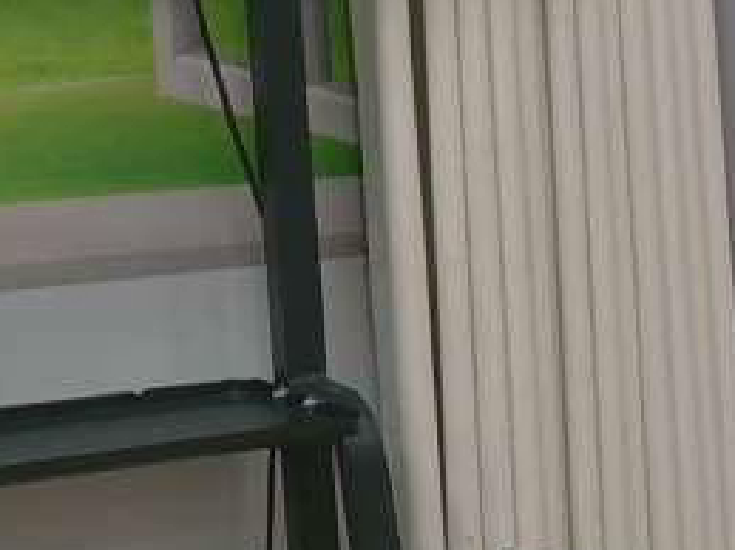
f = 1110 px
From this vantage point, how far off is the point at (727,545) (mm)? I'd say 1216 mm.
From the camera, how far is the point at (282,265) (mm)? The depth is 1048 mm.
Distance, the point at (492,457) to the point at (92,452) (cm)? That's roughly 44.5 cm.
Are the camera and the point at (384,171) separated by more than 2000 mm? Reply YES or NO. NO
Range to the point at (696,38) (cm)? Its depth is about 117.6 cm.
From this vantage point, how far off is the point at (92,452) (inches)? Around 31.4 in.
